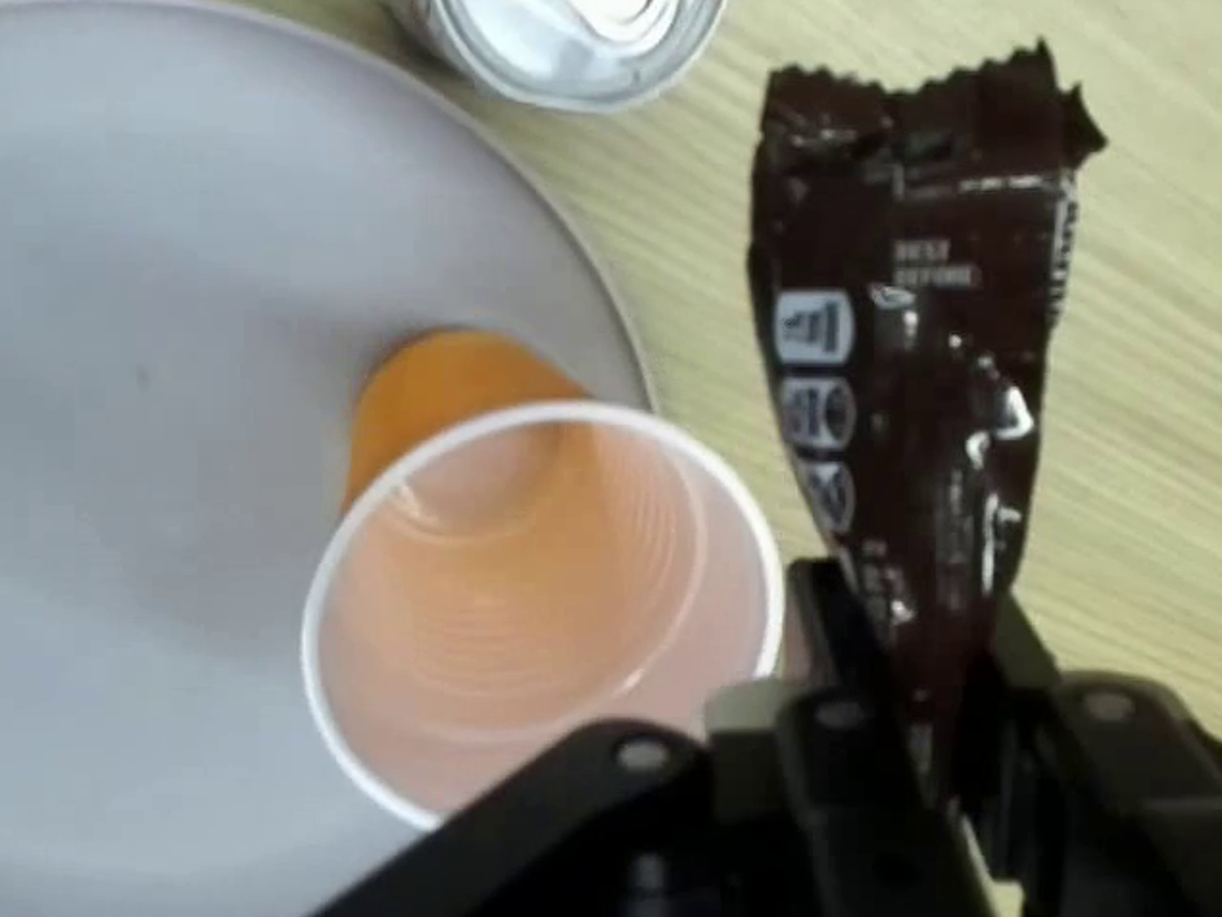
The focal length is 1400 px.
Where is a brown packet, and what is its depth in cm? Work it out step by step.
Pixel: (913, 206)
Endpoints: (767, 374), (1038, 428)
Size in the image = sqrt((1038 - 767)^2 + (428 - 374)^2) = 276 px
True size: about 2.7 cm
Depth = focal length * true size / size in the image = 1400 * 2.7 / 276 = 13.7 cm
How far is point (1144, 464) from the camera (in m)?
0.436
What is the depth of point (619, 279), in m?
0.371
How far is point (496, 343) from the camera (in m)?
0.352
